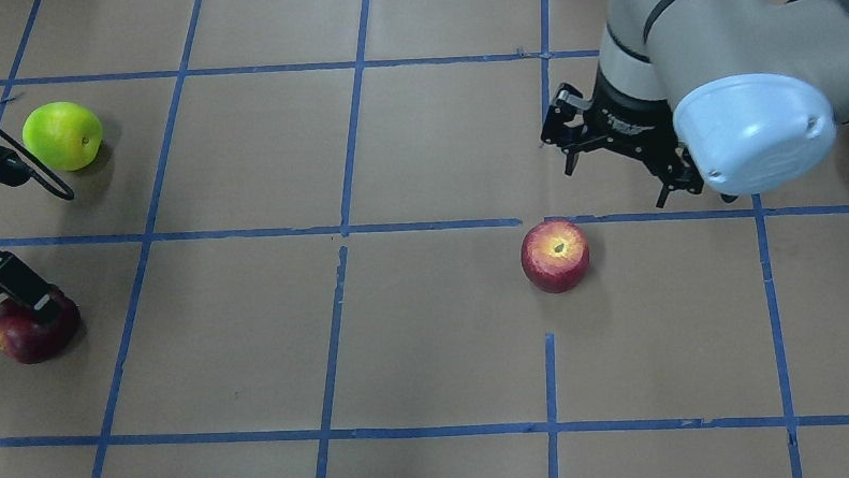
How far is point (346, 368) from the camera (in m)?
0.826
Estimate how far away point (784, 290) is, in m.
0.833
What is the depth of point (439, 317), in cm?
84.0
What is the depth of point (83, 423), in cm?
81.3
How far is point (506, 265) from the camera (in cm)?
86.3
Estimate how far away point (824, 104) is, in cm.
40.4
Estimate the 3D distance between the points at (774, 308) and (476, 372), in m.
0.335
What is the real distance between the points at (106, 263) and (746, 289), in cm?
75.0
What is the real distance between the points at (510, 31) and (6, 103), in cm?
67.6
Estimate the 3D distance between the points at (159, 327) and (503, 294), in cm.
39.7
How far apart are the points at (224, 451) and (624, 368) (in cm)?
43.3
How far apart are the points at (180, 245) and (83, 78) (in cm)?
30.8
